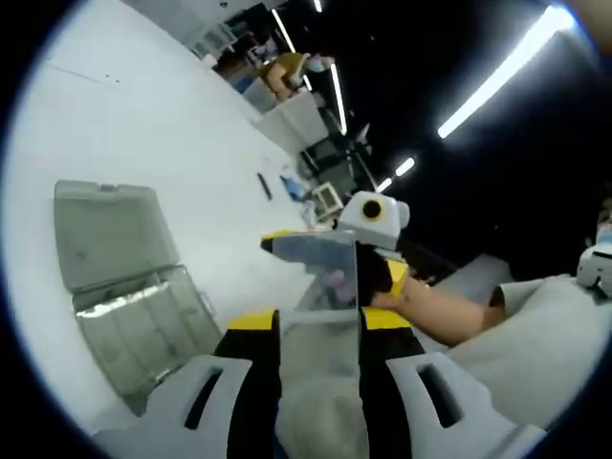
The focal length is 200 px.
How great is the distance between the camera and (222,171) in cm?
49.3

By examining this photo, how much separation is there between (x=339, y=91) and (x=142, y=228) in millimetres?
5102

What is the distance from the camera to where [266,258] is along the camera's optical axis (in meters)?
0.502

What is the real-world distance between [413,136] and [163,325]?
4328 mm

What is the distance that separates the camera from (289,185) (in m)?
1.053

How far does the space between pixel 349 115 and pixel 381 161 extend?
1551 millimetres

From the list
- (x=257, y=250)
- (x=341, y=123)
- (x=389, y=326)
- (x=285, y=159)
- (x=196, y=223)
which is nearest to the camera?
(x=389, y=326)

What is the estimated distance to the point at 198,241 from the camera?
1.012ft

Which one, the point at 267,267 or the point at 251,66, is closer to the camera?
the point at 267,267

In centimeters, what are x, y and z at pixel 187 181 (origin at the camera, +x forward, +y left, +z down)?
(34.5, 25.5, -8.2)

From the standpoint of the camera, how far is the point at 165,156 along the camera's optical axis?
0.300 metres

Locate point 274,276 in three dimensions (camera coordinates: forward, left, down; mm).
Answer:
(497, 102, 138)

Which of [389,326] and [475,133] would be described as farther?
[475,133]

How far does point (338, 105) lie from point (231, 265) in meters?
5.153

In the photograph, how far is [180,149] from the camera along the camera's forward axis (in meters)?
0.351

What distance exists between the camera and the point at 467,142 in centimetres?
218.5

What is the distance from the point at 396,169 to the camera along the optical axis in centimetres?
486.6
